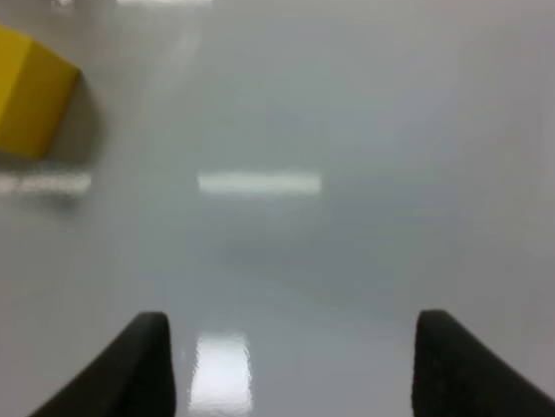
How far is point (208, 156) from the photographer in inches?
10.05

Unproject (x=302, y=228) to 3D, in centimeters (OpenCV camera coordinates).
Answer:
(1.1, 0.9, 26.1)

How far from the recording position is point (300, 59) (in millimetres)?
256

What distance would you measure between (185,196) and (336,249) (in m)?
0.07

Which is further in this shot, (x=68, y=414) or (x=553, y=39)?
(x=553, y=39)

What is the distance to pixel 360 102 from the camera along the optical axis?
0.26 m

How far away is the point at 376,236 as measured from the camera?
26.8 cm

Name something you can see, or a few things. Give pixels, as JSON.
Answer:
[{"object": "yellow cube", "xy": [7, 81]}]

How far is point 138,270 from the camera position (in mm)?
252

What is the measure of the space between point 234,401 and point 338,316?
2.27 inches

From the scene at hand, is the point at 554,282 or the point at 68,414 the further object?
the point at 554,282

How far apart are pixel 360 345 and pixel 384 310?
19 mm

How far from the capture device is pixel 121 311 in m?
0.25

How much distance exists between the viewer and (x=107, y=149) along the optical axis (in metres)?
0.25

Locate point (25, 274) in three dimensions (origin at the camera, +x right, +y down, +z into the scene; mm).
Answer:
(-102, 27, 245)

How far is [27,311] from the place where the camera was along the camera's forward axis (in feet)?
0.81

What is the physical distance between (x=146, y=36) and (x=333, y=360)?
0.523ft
